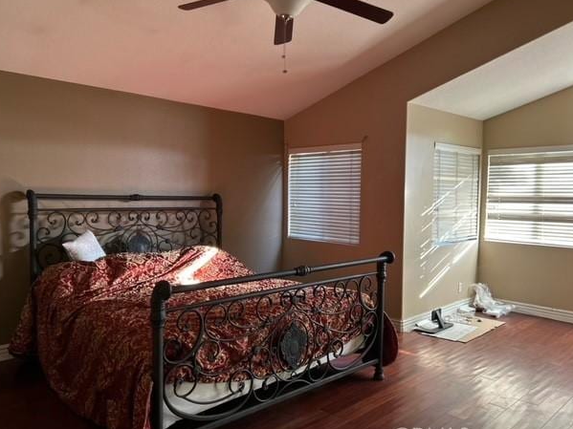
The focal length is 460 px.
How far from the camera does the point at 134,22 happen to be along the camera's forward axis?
10.8ft

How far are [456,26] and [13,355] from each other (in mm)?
4570

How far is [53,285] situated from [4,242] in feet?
2.20

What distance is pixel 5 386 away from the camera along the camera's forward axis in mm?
3255

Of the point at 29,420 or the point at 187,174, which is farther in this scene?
the point at 187,174

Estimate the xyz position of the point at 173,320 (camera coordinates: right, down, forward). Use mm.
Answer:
(-637, 600, 2599)

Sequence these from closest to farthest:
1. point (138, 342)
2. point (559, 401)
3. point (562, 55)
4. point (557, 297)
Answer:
point (138, 342), point (559, 401), point (562, 55), point (557, 297)

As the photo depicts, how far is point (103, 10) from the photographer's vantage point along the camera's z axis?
3.10m

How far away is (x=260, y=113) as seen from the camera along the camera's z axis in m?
5.34

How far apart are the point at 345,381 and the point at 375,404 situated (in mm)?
401

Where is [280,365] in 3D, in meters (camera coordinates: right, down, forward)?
(-0.03, 0.90, 2.73)

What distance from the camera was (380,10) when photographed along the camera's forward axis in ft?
8.65

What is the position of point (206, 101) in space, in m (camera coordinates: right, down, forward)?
(-0.84, -1.17, 4.82)

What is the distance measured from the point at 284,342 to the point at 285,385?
1.03ft

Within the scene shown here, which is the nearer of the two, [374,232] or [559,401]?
[559,401]

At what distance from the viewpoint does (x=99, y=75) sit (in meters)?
3.93

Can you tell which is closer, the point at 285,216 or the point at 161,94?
the point at 161,94

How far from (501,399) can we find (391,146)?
2.49m

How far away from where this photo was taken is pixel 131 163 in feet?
14.3

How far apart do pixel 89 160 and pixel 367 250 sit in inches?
112

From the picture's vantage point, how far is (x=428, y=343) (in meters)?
4.27

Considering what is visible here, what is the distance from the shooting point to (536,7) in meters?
3.60

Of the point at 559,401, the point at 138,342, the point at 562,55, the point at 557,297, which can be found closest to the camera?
the point at 138,342
